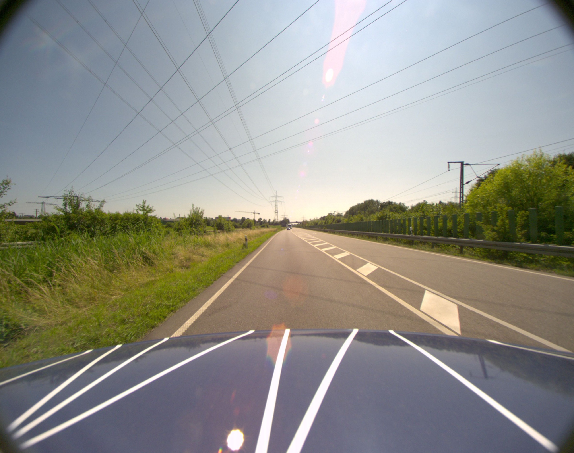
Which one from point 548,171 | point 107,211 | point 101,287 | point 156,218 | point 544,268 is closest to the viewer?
point 101,287

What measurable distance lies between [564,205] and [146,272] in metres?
17.3

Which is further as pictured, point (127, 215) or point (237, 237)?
point (237, 237)

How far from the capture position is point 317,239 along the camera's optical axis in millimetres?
22999

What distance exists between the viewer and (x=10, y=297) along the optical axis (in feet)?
11.7

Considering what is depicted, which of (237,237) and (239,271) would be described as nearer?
(239,271)

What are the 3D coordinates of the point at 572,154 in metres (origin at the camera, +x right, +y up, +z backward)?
(41.08, 10.67, -29.10)

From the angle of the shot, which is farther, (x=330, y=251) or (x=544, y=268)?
(x=330, y=251)

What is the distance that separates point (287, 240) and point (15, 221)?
18.8 m

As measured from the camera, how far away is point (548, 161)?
356 inches

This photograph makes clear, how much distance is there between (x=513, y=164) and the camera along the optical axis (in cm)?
1022

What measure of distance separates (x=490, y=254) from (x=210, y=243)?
50.8ft

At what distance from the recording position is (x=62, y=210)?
14238 mm

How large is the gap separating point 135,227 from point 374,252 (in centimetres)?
1931

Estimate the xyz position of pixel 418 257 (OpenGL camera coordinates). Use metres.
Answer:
(6.04, -1.34, -9.35)

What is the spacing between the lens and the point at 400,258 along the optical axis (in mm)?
9363

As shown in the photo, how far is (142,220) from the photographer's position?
61.0 feet

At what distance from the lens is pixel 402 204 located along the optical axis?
7608cm

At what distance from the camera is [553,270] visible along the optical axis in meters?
6.18

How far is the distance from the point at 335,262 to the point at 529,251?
6483mm

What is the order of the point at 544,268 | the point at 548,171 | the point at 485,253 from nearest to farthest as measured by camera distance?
1. the point at 544,268
2. the point at 485,253
3. the point at 548,171

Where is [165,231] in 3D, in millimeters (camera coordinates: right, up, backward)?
(-13647, -258, -22537)

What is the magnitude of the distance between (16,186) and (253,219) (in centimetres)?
6186
